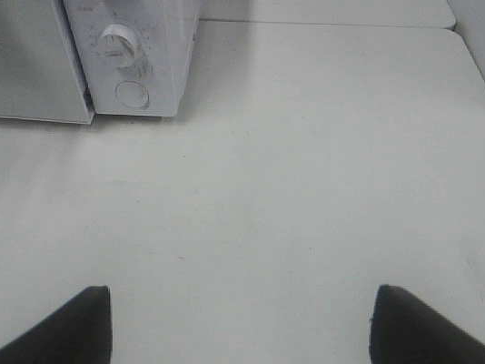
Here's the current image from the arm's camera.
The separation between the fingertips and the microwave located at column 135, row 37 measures 38.5 centimeters.
